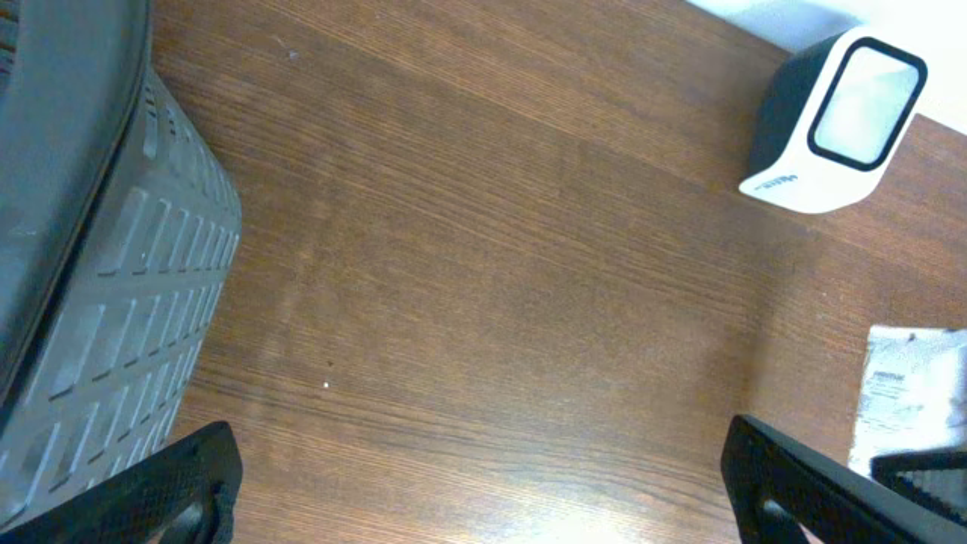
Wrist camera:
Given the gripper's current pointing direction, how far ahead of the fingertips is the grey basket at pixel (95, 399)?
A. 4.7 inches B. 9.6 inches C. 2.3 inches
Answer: C.
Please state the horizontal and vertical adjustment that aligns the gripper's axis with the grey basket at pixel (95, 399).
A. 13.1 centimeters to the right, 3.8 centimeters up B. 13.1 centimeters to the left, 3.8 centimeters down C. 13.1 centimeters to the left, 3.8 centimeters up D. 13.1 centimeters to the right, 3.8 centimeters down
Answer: B.
